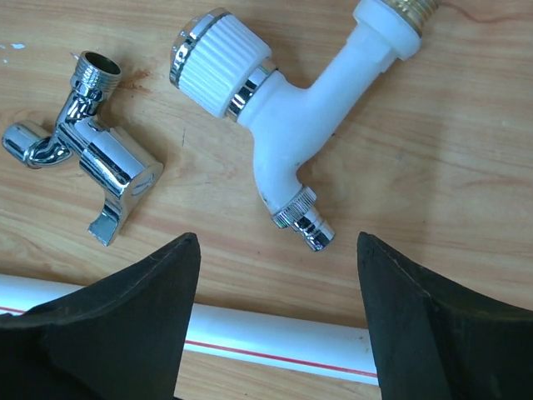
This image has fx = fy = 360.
**Viewed from the camera, which direction does the chrome faucet near (117, 162) move if it trades places with the white faucet near (224, 72): left or right?**
right

**To drag the chrome faucet near (117, 162) away from the white faucet near (224, 72), should I pull it rightward in the picture?**
no

**Viewed upside down, would the chrome faucet near (117, 162) look lower in the photo than the white faucet near (224, 72)?**
no

